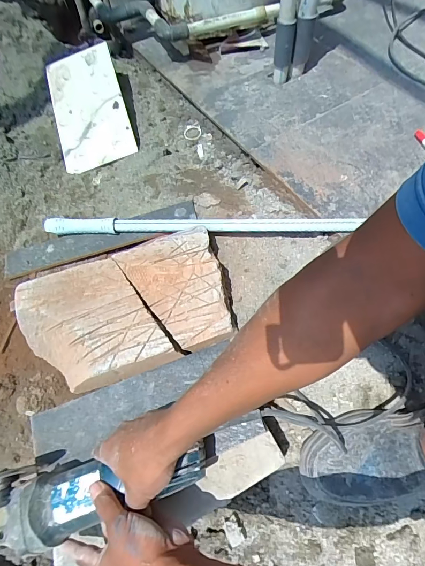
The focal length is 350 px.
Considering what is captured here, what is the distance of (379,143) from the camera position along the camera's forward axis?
28.01 inches

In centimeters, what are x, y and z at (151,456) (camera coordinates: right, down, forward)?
(-5.9, 16.6, 33.4)

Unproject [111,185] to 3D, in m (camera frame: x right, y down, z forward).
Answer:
(-0.219, -0.212, 0.756)

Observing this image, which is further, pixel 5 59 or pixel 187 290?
pixel 5 59

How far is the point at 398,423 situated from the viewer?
18.19 inches

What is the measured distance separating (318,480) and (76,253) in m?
0.569

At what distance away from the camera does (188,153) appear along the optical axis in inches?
32.16

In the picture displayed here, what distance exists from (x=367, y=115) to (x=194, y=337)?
0.611 meters

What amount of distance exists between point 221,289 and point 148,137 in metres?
0.478

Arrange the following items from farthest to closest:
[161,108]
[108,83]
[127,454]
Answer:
[161,108] → [108,83] → [127,454]

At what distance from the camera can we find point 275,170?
0.690 meters

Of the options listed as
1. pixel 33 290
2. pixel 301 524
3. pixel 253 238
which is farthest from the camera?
pixel 253 238

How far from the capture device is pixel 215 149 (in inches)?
32.04

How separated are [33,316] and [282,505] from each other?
1.553ft

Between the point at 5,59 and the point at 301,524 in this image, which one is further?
the point at 5,59

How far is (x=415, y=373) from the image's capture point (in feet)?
1.730

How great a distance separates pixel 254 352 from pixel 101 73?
810 mm

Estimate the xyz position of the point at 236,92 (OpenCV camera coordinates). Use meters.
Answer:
(0.058, -0.454, 0.831)

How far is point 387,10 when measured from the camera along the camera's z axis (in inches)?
36.58

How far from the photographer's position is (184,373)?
1.597ft

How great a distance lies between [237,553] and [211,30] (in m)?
1.113

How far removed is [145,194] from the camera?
72.9cm
